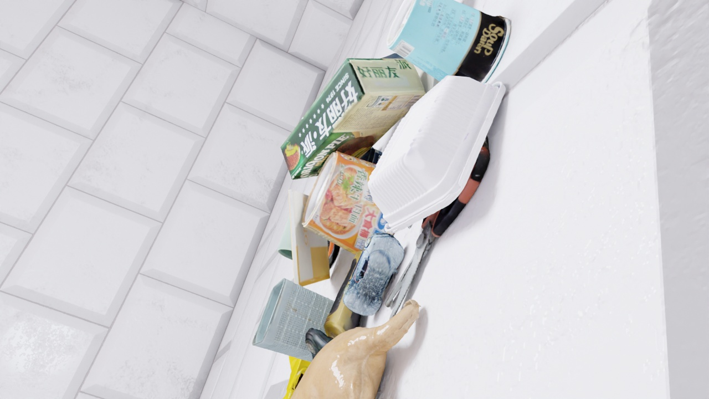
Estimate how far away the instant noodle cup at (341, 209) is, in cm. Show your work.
Edge pixels: (366, 161), (327, 240)
Physical size parallel to the image plane ≈ 13.1 cm
Apparent size = sqrt((366 - 327)^2 + (240 - 161)^2) = 88 px
Focal length ≈ 510 px
Depth = focal length * physical size / apparent size = 510 * 13.1 / 88 = 75.9 cm
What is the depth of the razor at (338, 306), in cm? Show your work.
Edge pixels: (360, 257), (305, 343)
Physical size parallel to the image plane ≈ 13.3 cm
Apparent size = sqrt((360 - 305)^2 + (343 - 257)^2) = 102 px
Depth = focal length * physical size / apparent size = 510 * 13.3 / 102 = 66.5 cm
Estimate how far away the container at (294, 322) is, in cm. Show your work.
Edge pixels: (304, 287), (279, 353)
Physical size parallel to the image plane ≈ 9.9 cm
Apparent size = sqrt((304 - 279)^2 + (353 - 287)^2) = 71 px
Depth = focal length * physical size / apparent size = 510 * 9.9 / 71 = 71.1 cm
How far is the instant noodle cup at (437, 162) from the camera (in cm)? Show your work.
Edge pixels: (469, 77), (392, 231)
Physical size parallel to the image plane ≈ 18.6 cm
Apparent size = sqrt((469 - 392)^2 + (231 - 77)^2) = 172 px
Depth = focal length * physical size / apparent size = 510 * 18.6 / 172 = 55.2 cm
